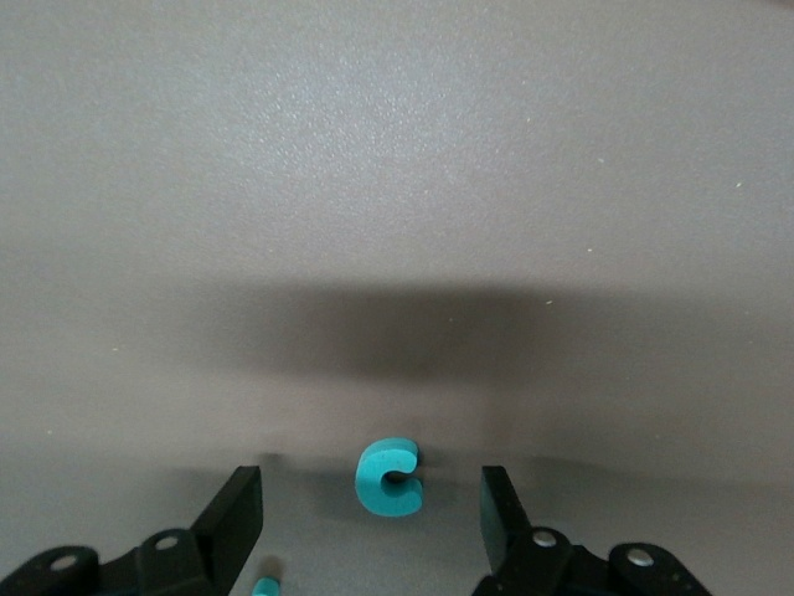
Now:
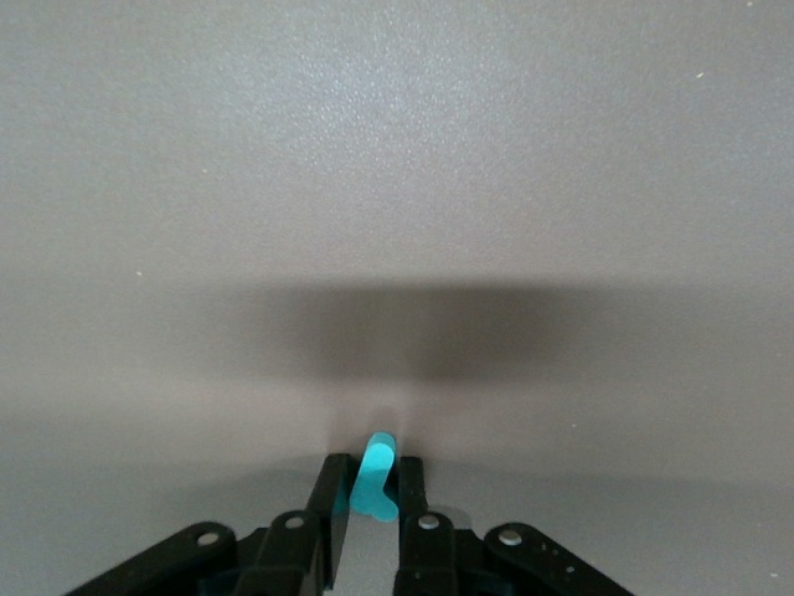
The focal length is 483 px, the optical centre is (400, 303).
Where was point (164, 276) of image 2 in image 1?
[76, 435]
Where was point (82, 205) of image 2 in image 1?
[3, 370]
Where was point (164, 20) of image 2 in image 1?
[87, 224]
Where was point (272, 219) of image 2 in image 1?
[176, 394]
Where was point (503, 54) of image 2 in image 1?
[381, 275]
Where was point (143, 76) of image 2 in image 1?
[66, 267]
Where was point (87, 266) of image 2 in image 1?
[4, 422]
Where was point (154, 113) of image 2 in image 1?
[74, 299]
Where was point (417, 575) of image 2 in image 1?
on the gripper
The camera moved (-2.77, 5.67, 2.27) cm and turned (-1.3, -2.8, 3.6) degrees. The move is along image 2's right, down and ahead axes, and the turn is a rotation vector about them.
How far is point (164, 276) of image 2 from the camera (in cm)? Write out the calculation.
In image 1: (76, 435)
Lens distortion: small
Without the rotation = (76, 435) rotated by (1.3, 2.8, -3.6) degrees = (119, 438)
Shift in y = 438 - 276 = 162 px
Pixels from centre = 438 - 303 = 135 px
Depth = (focal length * move down - pixels from centre * move ahead) / shift = (483 * 5.67 - 135 * 2.27) / 162 = (2738.61 - 306.45) / 162 = 2432.16 / 162 = 15.0 cm
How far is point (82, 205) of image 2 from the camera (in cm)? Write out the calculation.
In image 1: (3, 370)
Lens distortion: small
Without the rotation = (3, 370) rotated by (1.3, 2.8, -3.6) degrees = (47, 380)
Shift in y = 380 - 205 = 175 px
Pixels from centre = 380 - 303 = 77 px
Depth = (focal length * move down - pixels from centre * move ahead) / shift = (483 * 5.67 - 77 * 2.27) / 175 = (2738.61 - 174.79) / 175 = 2563.82 / 175 = 14.7 cm
